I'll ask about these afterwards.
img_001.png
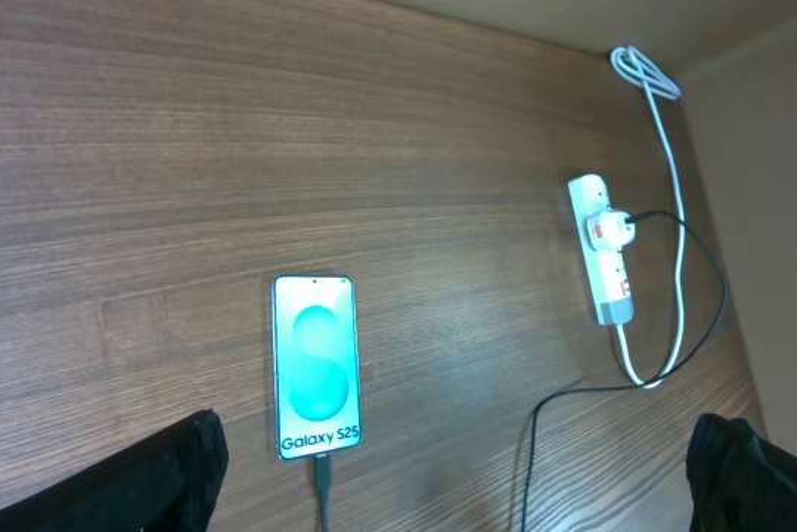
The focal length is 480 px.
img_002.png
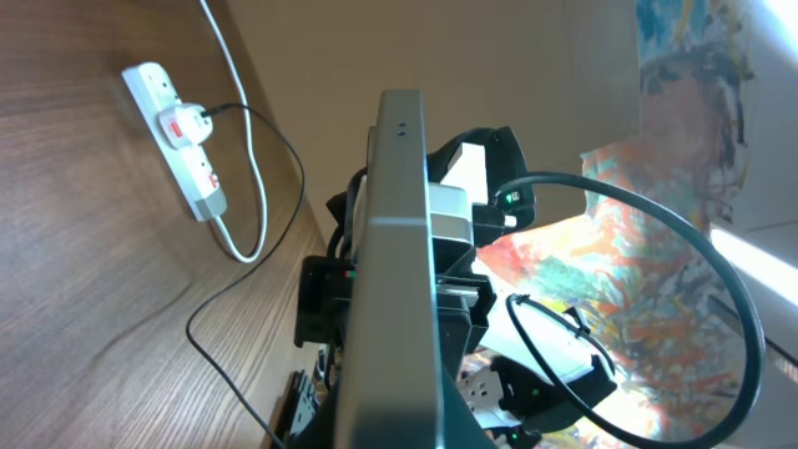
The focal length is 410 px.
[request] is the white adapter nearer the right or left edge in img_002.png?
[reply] left
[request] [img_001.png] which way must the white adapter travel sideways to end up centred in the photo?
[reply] left
